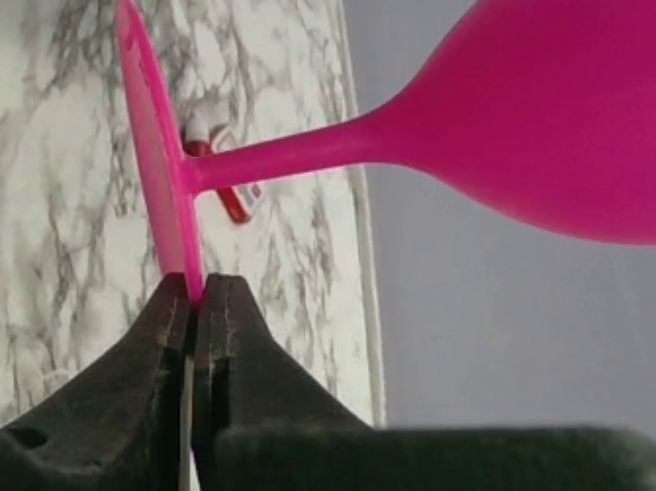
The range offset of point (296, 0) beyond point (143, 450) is 72 cm.
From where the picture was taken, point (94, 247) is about 46 cm away.
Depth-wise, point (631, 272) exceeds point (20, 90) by 29 cm.
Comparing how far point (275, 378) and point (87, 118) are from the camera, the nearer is point (275, 378).
